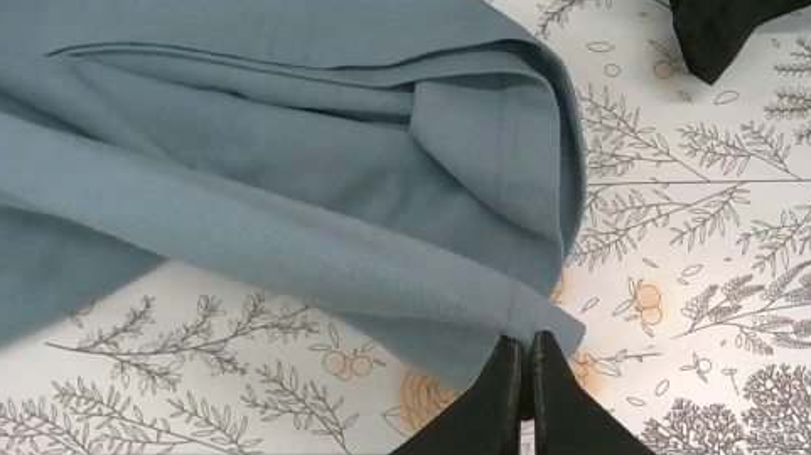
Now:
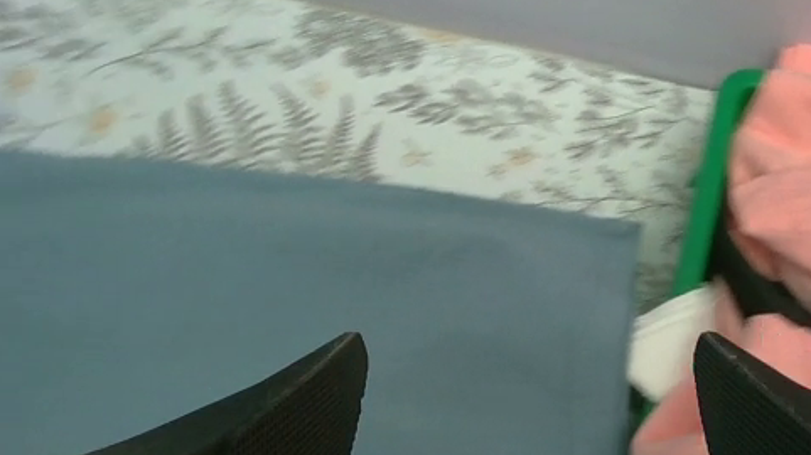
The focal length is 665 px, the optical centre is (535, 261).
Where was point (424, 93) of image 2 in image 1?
out of view
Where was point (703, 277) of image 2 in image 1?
out of view
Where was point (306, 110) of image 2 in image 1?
out of view
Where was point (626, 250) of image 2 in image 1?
out of view
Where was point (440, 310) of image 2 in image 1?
out of view
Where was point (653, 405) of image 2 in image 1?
out of view
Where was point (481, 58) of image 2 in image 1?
out of view
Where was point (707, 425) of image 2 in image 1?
on the gripper
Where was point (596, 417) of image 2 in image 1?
out of view
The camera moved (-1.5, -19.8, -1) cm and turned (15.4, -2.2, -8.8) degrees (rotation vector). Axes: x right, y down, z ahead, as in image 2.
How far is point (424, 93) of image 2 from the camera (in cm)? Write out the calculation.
Same point in image 1: out of view, so can't triangulate
Depth by eye ≈ 39.8 cm
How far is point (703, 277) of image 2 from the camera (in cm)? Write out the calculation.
Same point in image 1: out of view, so can't triangulate
Depth by eye ≈ 30.5 cm
